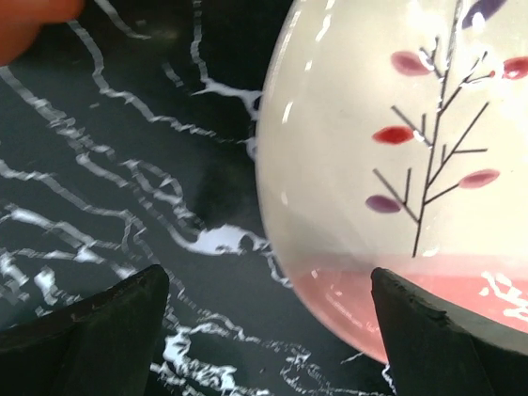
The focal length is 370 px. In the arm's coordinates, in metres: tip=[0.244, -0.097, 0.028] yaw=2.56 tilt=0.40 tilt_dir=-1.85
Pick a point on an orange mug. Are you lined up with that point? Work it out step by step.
Orange mug: at (6, 35)
Spot straight below the gripper: (273, 266)
Offset right in the picture ≈ -0.077 m
Offset up in the picture ≈ 0.087 m
Picture right, in the arm's axes = (cos(yaw), sin(yaw)) = (cos(2.56), sin(2.56)) = (-0.836, 0.549)
Picture up, in the arm's axes = (-sin(yaw), cos(yaw)) = (-0.549, -0.836)
Move = offset right × picture right + offset up × picture up = -0.077 × (-0.836, 0.549) + 0.087 × (-0.549, -0.836) = (0.017, -0.115) m
New position = tip + move = (0.244, -0.097) + (0.017, -0.115) = (0.261, -0.212) m
Length of the move = √(0.017² + (-0.115)²) = 0.116 m
Lined up (within 0.02 m)? 0.116 ≥ 0.02, so no
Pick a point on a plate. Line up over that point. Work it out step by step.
Plate: at (417, 155)
Spot straight below the gripper: (273, 266)
Offset right in the picture ≈ 0.051 m
Offset up in the picture ≈ 0.050 m
Picture right, in the arm's axes = (cos(yaw), sin(yaw)) = (cos(2.56), sin(2.56)) = (-0.836, 0.549)
Picture up, in the arm's axes = (-sin(yaw), cos(yaw)) = (-0.549, -0.836)
Move = offset right × picture right + offset up × picture up = 0.051 × (-0.836, 0.549) + 0.050 × (-0.549, -0.836) = (-0.070, -0.014) m
New position = tip + move = (0.244, -0.097) + (-0.070, -0.014) = (0.174, -0.111) m
Length of the move = √((-0.070)² + (-0.014)²) = 0.071 m
Lined up already (within 0.02 m)? 0.071 ≥ 0.02, so no
